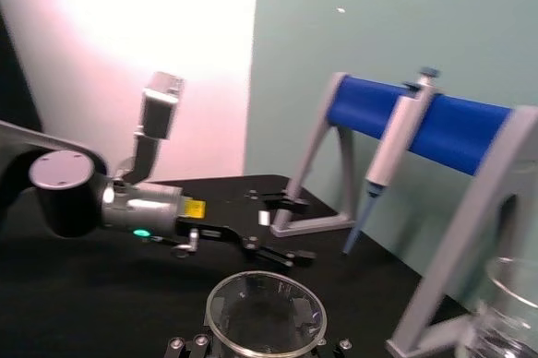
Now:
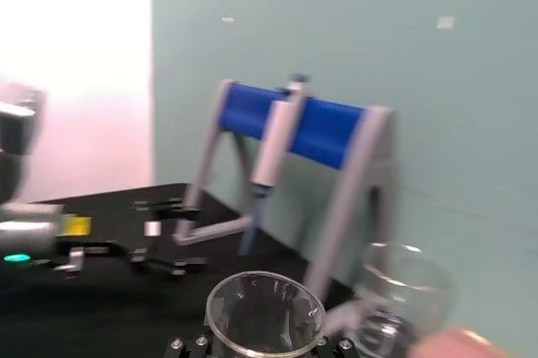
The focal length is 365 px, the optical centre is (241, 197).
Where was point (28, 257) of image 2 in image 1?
[148, 234]
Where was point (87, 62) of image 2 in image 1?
[193, 53]
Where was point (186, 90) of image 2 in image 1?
[288, 83]
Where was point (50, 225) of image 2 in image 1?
[173, 206]
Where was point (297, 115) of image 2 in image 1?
[421, 113]
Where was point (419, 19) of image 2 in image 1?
out of view
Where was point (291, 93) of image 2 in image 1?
[419, 89]
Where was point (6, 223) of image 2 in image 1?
[137, 201]
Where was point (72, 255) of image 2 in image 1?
[191, 235]
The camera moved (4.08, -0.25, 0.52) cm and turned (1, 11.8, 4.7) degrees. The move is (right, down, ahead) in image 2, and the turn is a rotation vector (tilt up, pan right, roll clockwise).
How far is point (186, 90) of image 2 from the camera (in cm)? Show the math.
Same point in image 1: (288, 83)
Lens distortion: small
Without the rotation = (288, 83) rotated by (-1, -11.8, -4.7) degrees = (203, 90)
Disparity in x = 203 - 186 = 17 px
Pixels from centre = 203 - 241 = -38 px
Depth = (focal length * move right - pixels from centre * move ahead) / disparity = (365 * 4.08 - (-38) * 0.52) / 17 = (1489.2 - (-19.76)) / 17 = 1508.96 / 17 = 88.8 cm
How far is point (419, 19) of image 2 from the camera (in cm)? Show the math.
Same point in image 1: out of view, so can't triangulate
Depth ~ 39.8 cm
